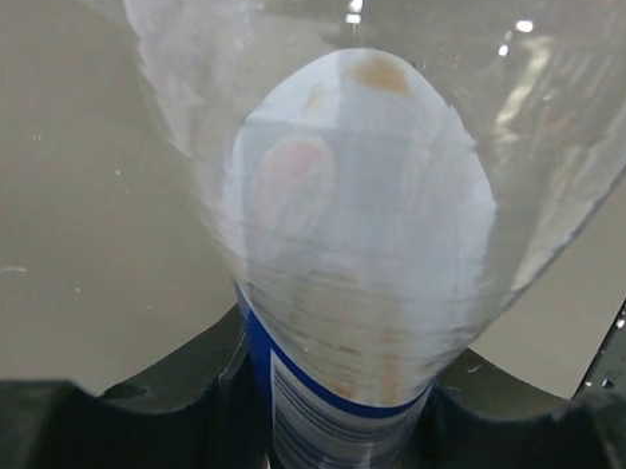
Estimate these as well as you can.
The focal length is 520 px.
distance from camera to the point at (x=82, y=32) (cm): 43
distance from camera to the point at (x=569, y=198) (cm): 34
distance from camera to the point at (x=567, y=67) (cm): 32
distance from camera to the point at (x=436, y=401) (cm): 8
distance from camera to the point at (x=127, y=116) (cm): 42
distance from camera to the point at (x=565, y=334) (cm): 34
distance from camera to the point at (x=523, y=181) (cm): 34
